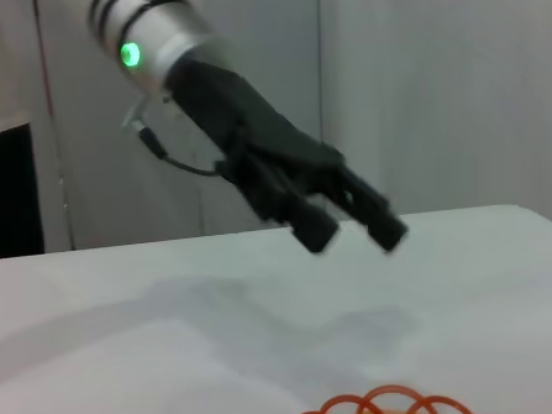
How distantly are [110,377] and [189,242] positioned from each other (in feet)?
0.857

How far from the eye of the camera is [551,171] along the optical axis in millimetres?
927

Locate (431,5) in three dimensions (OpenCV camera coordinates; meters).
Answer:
(0.266, -0.345, 1.273)

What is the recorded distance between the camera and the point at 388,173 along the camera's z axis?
1558mm

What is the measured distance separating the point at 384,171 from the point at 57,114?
0.825 metres

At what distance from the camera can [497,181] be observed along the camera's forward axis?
1.088 meters

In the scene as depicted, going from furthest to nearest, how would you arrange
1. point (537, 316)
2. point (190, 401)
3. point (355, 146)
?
point (355, 146) → point (537, 316) → point (190, 401)

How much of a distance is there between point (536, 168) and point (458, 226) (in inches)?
8.99

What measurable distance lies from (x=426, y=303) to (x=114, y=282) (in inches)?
11.03

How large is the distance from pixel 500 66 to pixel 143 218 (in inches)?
46.69

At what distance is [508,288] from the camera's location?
0.656 meters

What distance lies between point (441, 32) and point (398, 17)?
18.9 cm

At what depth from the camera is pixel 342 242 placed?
0.773 m

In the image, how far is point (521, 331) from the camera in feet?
1.894

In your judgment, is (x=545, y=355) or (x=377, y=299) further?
(x=377, y=299)

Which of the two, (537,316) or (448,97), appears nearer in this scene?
(537,316)

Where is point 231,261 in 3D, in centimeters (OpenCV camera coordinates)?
(-4.3, 5.3, 73.1)

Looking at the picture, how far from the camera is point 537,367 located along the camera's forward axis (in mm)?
528

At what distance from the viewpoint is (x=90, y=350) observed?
57.1 cm

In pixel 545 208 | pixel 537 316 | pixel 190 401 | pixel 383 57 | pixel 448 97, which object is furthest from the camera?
pixel 383 57

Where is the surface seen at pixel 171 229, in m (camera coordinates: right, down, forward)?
(-0.282, 0.060, 2.044)

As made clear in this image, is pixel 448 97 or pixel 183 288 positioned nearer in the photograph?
pixel 183 288

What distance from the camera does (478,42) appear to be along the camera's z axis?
112.3cm
